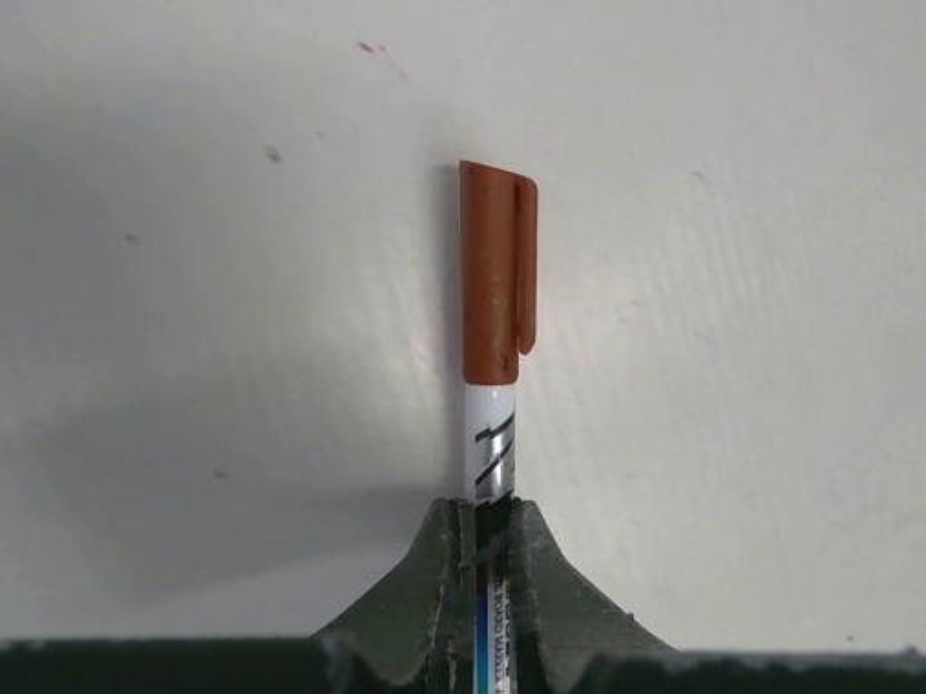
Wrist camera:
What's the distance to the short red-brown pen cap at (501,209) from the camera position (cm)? 13.0
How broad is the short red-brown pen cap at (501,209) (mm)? 14
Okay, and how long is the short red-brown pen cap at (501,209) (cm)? 3.9
